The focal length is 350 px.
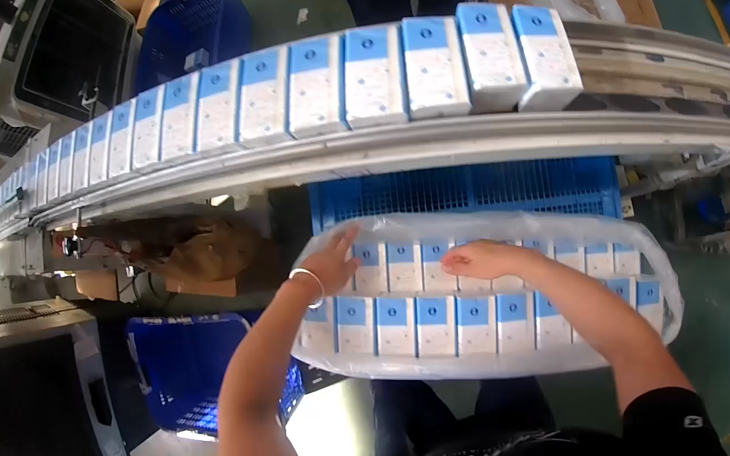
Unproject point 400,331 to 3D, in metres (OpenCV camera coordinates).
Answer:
(0.054, 0.169, 0.546)

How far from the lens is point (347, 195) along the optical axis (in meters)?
0.840

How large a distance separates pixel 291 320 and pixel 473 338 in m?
0.289

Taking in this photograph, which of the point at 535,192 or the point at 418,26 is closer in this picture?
the point at 418,26

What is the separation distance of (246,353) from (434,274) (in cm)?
37.2

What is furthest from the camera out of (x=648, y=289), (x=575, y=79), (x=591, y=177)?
(x=591, y=177)

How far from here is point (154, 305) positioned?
150.6 centimetres

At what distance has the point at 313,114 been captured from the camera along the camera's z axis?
37.2cm

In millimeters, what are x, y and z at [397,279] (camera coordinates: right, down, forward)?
(59, 97, 638)

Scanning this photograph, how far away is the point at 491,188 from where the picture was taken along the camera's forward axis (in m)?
0.781

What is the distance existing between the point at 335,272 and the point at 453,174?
41.0cm

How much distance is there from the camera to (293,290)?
0.485 meters

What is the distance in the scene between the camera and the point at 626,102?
0.382 m

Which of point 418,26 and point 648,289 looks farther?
point 648,289

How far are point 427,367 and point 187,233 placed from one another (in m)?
0.691

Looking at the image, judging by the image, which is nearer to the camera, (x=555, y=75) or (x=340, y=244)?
(x=555, y=75)

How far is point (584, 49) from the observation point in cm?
39.0

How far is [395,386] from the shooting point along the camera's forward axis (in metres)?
0.753

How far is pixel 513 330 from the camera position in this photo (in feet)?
1.670

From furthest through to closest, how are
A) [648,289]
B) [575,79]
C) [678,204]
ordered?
1. [678,204]
2. [648,289]
3. [575,79]

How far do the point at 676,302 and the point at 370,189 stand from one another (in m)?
0.706

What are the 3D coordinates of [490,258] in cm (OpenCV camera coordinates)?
(17.9, 4.5, 47.1)

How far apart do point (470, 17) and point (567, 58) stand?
0.417ft
